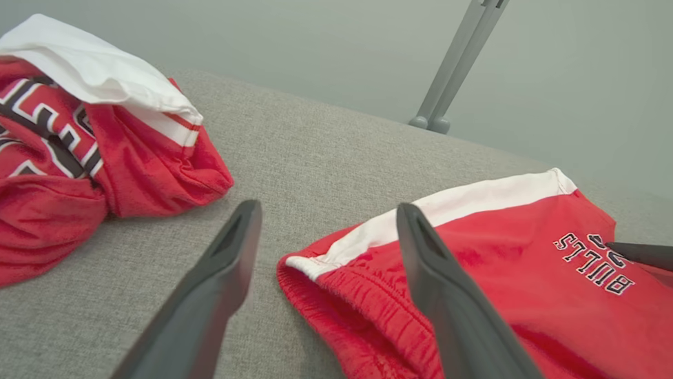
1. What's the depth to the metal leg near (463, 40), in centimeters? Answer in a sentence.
The metal leg near (463, 40) is at a depth of 60.6 cm.
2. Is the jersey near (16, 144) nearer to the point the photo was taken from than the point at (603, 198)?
Yes.
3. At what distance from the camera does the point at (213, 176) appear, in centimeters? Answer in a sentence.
Relative to the camera, the point at (213, 176) sits at a depth of 18.2 cm.
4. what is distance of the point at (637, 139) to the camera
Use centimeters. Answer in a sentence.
Seen from the camera, the point at (637, 139) lies at a depth of 76.3 cm.
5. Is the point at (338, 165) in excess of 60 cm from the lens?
No.
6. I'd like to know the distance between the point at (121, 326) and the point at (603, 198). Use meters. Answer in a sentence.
The estimated distance from the point at (603, 198) to the point at (121, 326) is 0.471 m.
